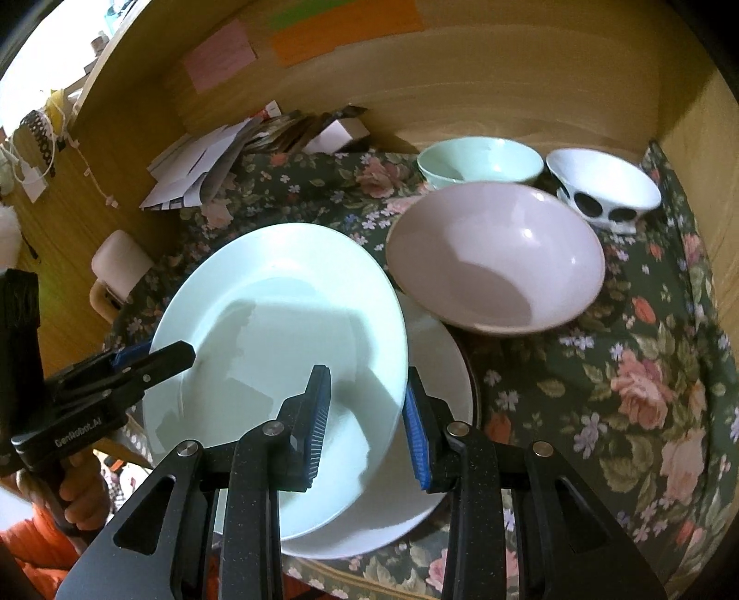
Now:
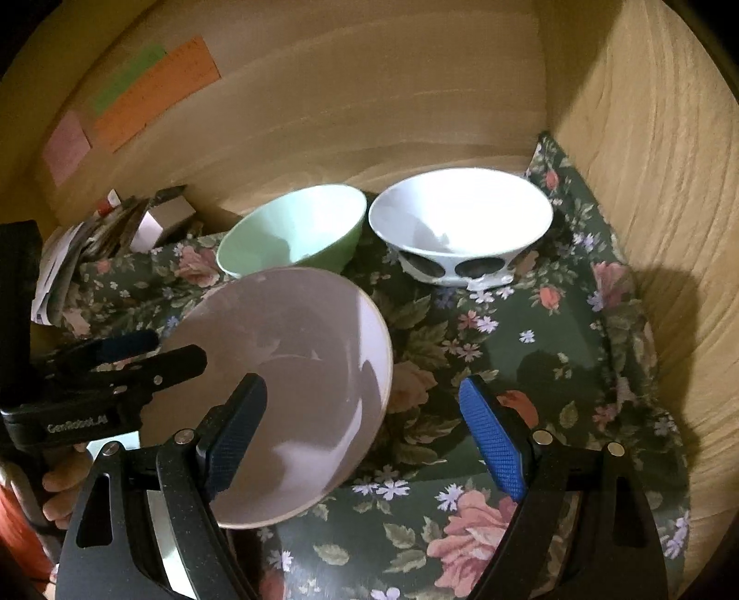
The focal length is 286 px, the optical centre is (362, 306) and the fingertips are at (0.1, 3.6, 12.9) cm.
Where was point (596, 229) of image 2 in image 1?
[685, 213]
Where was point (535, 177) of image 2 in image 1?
[646, 171]
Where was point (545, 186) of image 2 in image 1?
[652, 179]
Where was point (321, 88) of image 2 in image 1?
[507, 63]
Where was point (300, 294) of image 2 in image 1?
[521, 203]
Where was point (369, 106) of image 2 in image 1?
[539, 88]
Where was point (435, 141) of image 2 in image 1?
[581, 127]
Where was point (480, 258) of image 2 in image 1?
[625, 208]
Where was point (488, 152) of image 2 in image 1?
[615, 145]
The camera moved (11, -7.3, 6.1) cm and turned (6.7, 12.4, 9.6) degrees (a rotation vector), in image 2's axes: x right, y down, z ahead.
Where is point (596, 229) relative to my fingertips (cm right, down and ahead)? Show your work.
Match in image 1: (685, 213)
Lens distortion: too large to triangulate
Depth by eye ≈ 14.8 cm
Right of the camera ≈ 16.8 cm
Down from the camera ≈ -5.5 cm
Offset = (right, down, depth) − fingertips = (16.8, -5.5, 14.8) − (0.1, 3.6, 12.9) = (16.7, -9.1, 1.9) cm
Between the fingers? no
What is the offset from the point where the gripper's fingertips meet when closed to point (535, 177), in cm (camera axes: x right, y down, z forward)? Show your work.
Match in image 1: (646, 171)
Lens distortion: too large to triangulate
Depth by eye ≈ 23.4 cm
Right of the camera ≈ 18.0 cm
Down from the camera ≈ -13.4 cm
Offset = (right, down, depth) − fingertips = (18.0, -13.4, 23.4) − (0.1, 3.6, 12.9) = (17.9, -17.0, 10.5) cm
Between the fingers? no
